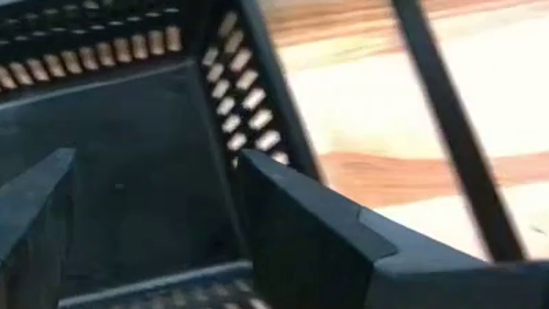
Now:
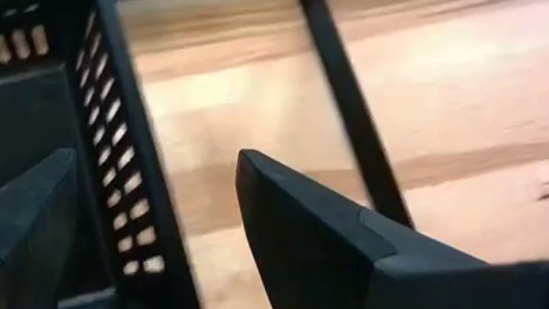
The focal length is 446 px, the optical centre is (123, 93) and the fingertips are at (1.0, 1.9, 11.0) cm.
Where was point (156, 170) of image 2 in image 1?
[306, 152]
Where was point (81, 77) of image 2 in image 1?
[210, 71]
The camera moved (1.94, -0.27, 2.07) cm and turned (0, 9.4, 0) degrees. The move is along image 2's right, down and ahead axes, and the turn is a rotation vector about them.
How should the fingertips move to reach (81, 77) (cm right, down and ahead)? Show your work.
Match in image 1: (210, 71)
Lens distortion: small
Corrected for the turn = (210, 71) rotated by (0, -9.4, 0) degrees = (136, 71)
Parallax in x = 136 - 81 = 55 px
Pixels from centre = 136 - 123 = 13 px
Depth = (focal length * move right - pixels from centre * move ahead) / parallax = (446 * 1.94 - 13 * 2.07) / 55 = (865.24 - 26.91) / 55 = 838.33 / 55 = 15.2 cm
Right of the camera = (x - centre x) * depth / focal length = (81 - 123) * 15.2 / 446 = -1.4 cm
Down from the camera = (y - centre y) * depth / focal length = (77 - 93) * 15.2 / 446 = -0.5 cm
Offset = (right, down, depth) - fingertips = (-1.4, -0.5, 15.2) - (1.0, 1.9, 11.0) = (-2.4, -2.4, 4.2) cm
Between the fingers? no
